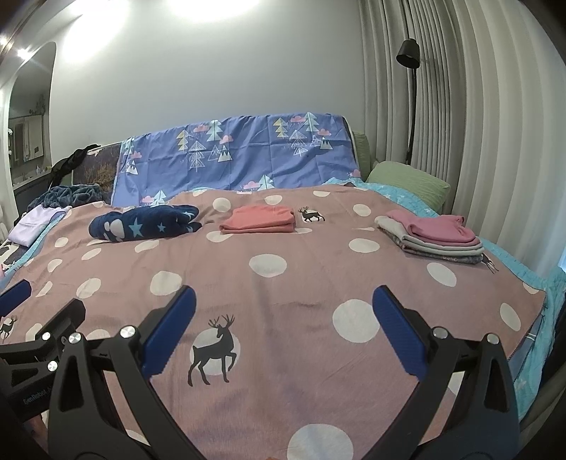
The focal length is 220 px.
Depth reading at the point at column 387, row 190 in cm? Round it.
87

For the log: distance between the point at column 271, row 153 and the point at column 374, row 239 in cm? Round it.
90

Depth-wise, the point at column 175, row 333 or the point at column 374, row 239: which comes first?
point at column 175, row 333

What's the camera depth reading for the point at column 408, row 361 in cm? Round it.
6

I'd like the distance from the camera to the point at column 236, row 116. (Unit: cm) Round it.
117

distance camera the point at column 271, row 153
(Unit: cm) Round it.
120

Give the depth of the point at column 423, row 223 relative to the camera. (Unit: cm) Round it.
40

